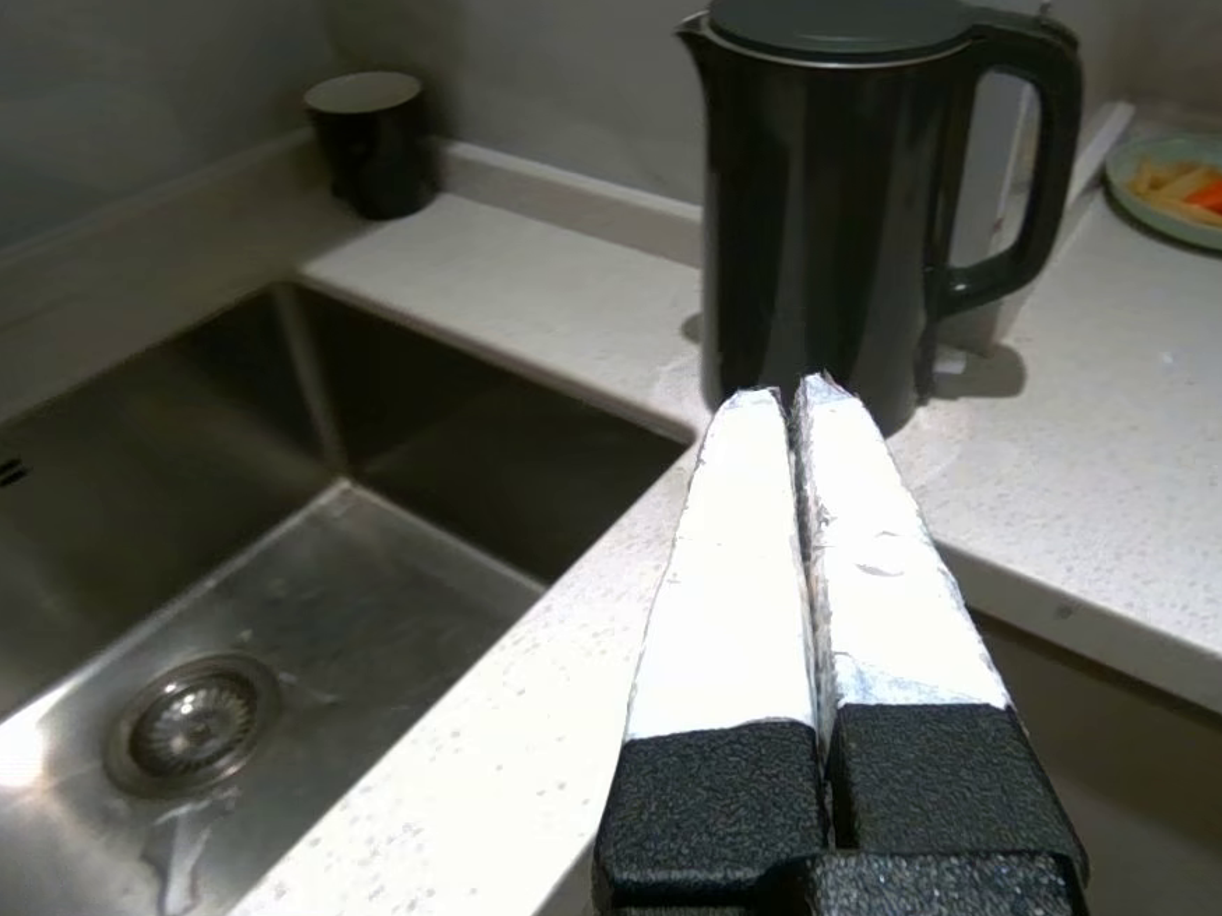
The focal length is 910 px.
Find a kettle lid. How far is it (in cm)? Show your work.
Pixel: (812, 17)
Opposite edges: (708, 18), (969, 18)
Size in pixels = 969 - 708 = 261 px
True size ≈ 12.4 cm
Distance = focal length × true size / size in pixels = 910 × 12.4 / 261 = 43.2 cm
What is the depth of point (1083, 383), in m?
0.583
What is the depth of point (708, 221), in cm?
49.1
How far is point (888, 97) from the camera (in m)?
0.407
